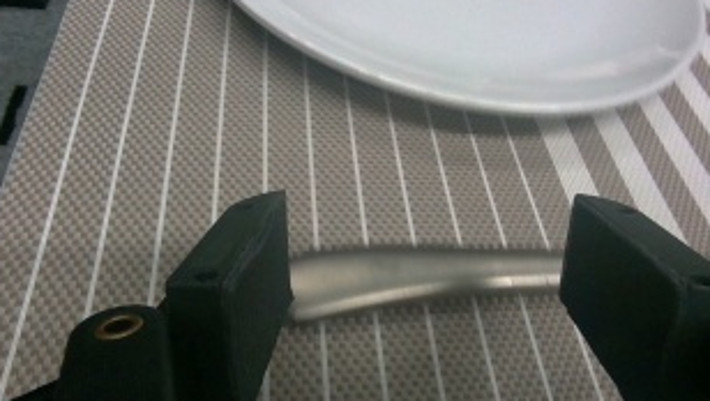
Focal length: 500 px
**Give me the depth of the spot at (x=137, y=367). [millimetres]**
59 mm.

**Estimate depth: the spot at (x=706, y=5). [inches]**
9.1 in.

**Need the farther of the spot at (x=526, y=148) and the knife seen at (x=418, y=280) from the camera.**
The spot at (x=526, y=148).

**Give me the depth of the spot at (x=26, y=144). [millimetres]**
137 mm.

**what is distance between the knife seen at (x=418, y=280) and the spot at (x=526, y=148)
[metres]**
0.063 m.

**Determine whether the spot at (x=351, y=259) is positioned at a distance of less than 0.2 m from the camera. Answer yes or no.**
Yes.

